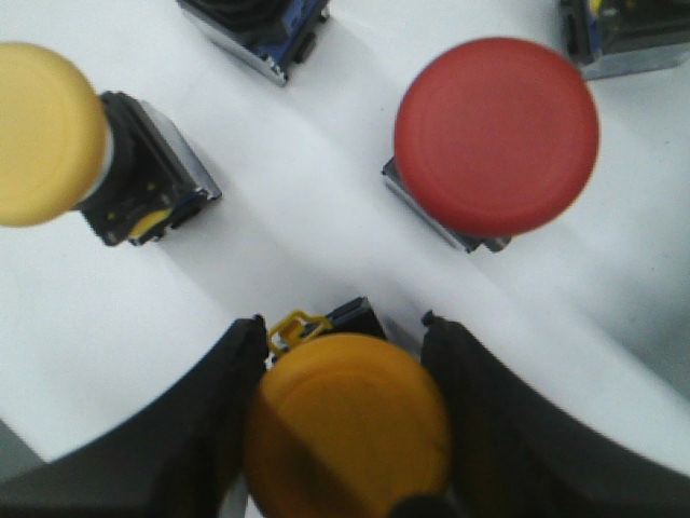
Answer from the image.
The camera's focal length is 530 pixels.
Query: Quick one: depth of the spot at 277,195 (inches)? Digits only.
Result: 7.1
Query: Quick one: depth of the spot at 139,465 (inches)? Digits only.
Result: 2.6
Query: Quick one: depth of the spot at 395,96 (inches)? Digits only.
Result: 7.0
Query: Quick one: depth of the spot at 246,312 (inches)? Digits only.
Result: 7.1
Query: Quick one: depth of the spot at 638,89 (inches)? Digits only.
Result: 6.7
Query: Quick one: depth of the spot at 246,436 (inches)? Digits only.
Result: 4.0
